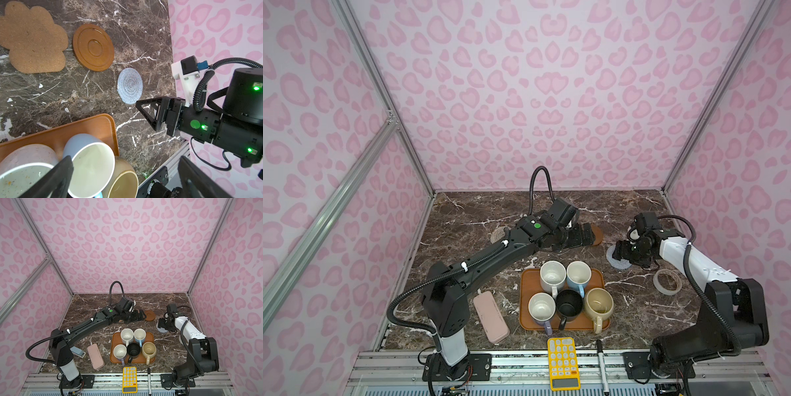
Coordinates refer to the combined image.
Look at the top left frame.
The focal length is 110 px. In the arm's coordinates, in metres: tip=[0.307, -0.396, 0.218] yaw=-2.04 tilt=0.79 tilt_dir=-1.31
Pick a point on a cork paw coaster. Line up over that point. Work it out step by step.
Cork paw coaster: pixel (28, 37)
Where the gripper would land: (70, 124)
Offset right in the picture ≈ -0.076 m
Offset up in the picture ≈ 0.163 m
Picture right, in the arm's axes = (cos(yaw), sin(yaw)) = (cos(-2.04), sin(-2.04)) = (-0.452, -0.892)
Picture up, in the arm's axes = (-sin(yaw), cos(yaw)) = (0.892, -0.452)
Move = offset right × picture right + offset up × picture up = -0.076 × (-0.452, -0.892) + 0.163 × (0.892, -0.452) = (0.180, -0.006) m
New position = tip + move = (0.307, -0.396) + (0.180, -0.006) = (0.487, -0.402) m
Length of the move = √(0.180² + (-0.006)²) = 0.180 m
Lined up already (within 0.02 m)? 0.180 ≥ 0.02, so no
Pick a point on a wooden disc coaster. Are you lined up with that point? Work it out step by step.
Wooden disc coaster: pixel (93, 47)
Where the gripper would land: (70, 124)
Offset right in the picture ≈ 0.051 m
Offset up in the picture ≈ 0.181 m
Picture right, in the arm's axes = (cos(yaw), sin(yaw)) = (cos(-2.04), sin(-2.04)) = (-0.452, -0.892)
Picture up, in the arm's axes = (-sin(yaw), cos(yaw)) = (0.892, -0.452)
Move = offset right × picture right + offset up × picture up = 0.051 × (-0.452, -0.892) + 0.181 × (0.892, -0.452) = (0.138, -0.127) m
New position = tip + move = (0.307, -0.396) + (0.138, -0.127) = (0.445, -0.523) m
Length of the move = √(0.138² + (-0.127)²) = 0.188 m
Lined up (within 0.02 m)? 0.188 ≥ 0.02, so no
